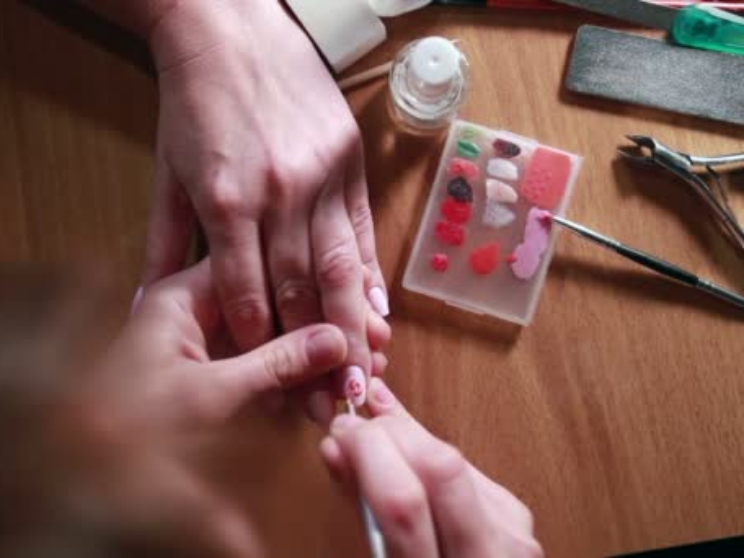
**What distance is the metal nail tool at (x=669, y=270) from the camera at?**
Approximately 49.9 cm.

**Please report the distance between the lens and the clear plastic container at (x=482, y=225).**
Approximately 50.9 cm.

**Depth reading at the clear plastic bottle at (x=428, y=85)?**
Approximately 48.2 cm.

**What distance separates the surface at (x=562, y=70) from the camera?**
Approximately 51.4 cm.

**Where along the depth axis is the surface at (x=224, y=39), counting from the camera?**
Approximately 49.3 cm.

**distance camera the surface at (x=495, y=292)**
Approximately 50.3 cm.

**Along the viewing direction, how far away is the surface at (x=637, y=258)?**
Approximately 49.9 cm.

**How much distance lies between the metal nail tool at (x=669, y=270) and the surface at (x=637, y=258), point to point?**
Approximately 1.6 cm.

